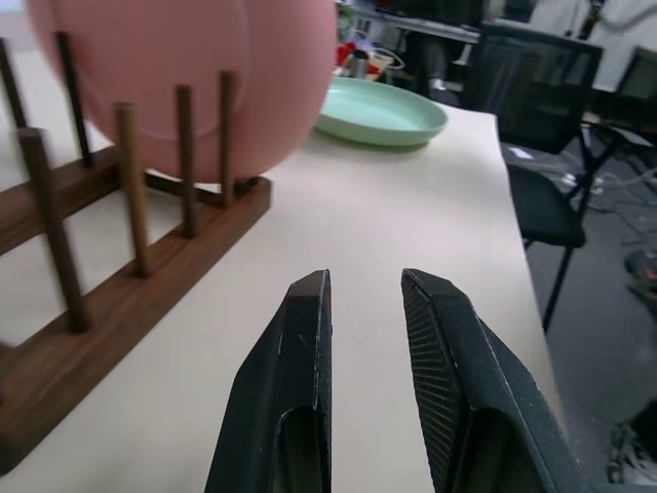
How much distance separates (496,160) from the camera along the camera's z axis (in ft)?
1.51

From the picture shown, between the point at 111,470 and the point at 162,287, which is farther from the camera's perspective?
the point at 162,287

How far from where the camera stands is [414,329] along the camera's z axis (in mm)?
90

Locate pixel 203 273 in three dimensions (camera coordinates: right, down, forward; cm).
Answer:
(-6.7, 1.4, 22.1)

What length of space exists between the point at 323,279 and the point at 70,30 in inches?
9.15

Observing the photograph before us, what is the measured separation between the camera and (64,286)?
0.468 ft

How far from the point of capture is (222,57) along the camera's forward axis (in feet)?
0.68

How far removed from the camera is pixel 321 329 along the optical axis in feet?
0.24

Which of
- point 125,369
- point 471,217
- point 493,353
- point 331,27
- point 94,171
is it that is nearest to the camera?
point 493,353

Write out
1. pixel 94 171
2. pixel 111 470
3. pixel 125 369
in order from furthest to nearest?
pixel 94 171 > pixel 125 369 > pixel 111 470

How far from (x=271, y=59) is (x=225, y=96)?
30 mm

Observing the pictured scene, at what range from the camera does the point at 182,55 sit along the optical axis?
213 millimetres

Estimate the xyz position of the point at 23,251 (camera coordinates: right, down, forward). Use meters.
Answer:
(-0.162, 0.001, 0.214)

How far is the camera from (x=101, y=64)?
0.23 m

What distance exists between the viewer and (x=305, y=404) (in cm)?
5.9

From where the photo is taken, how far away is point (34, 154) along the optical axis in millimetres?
115

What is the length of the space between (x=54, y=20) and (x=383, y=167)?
0.27 m

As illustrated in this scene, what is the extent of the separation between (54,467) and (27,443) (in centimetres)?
1.2

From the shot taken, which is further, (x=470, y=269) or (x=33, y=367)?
(x=470, y=269)

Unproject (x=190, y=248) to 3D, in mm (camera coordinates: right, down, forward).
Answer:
(-71, 0, 210)

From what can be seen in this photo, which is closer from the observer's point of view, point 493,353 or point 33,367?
point 493,353

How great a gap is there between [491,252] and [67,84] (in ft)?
0.96

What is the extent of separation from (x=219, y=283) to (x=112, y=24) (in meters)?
0.15
